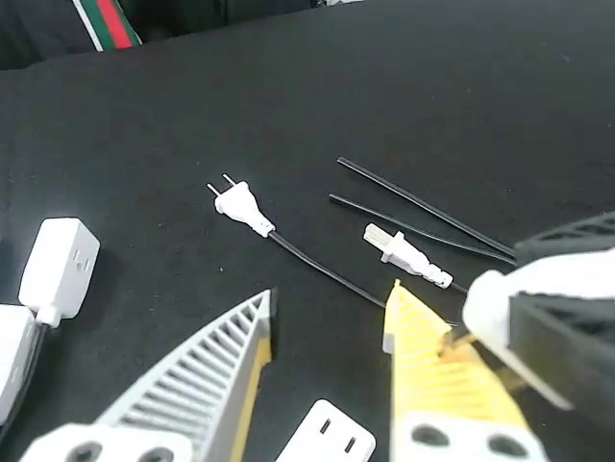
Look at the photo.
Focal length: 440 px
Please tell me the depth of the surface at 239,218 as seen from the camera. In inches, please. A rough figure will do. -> Approx. 11 in.
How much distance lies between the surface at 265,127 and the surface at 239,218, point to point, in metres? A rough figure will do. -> Approx. 0.09 m.
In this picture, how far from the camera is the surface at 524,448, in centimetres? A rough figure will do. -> Approx. 7 cm.
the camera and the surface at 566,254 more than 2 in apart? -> Yes.
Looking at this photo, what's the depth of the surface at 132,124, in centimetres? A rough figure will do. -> Approx. 34 cm.
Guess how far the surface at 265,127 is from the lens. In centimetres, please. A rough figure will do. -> Approx. 34 cm.
